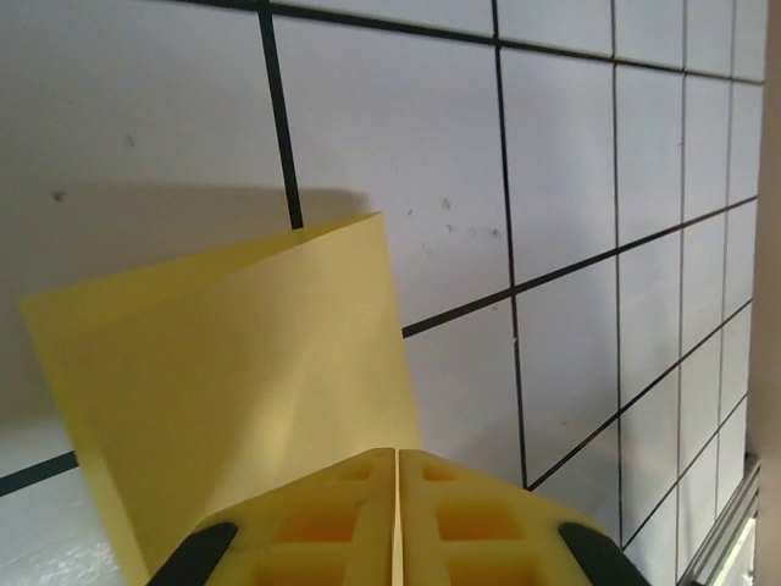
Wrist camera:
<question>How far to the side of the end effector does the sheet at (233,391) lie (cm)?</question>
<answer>left by 4.1 centimeters</answer>
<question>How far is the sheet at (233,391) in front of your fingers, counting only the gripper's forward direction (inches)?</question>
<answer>1.2 inches</answer>
